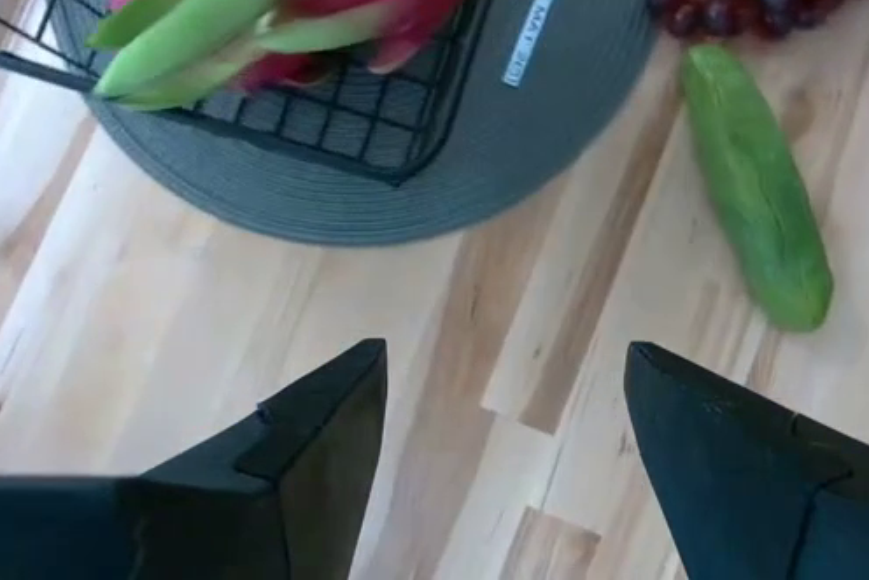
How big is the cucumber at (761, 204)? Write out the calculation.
Real span: about 16.1 cm
Edge pixels: (701, 46), (810, 330)
Apparent span = sqrt((810 - 701)^2 + (330 - 46)^2) = 304 px
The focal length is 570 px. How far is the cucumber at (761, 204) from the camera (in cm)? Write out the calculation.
Depth = focal length * real span / apparent span = 570 * 16.1 / 304 = 30.2 cm
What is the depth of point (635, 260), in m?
0.316
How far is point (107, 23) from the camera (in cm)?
18.1
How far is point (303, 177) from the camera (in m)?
0.321
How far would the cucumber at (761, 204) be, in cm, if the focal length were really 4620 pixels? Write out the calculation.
Depth = focal length * real span / apparent span = 4620 * 16.1 / 304 = 244.7 cm
